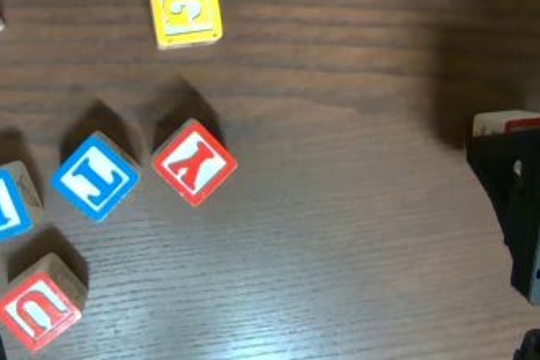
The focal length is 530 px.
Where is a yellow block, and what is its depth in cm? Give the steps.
Pixel: (184, 2)
Endpoints: (154, 14), (218, 5)
Span in the image = √((218 - 154)² + (14 - 5)²) = 65 px
True span ≈ 2.9 cm
Depth = focal length · true span / span in the image = 530 · 2.9 / 65 = 23.6 cm
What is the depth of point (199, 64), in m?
0.275
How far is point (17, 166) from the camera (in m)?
0.250
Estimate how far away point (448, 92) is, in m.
0.304
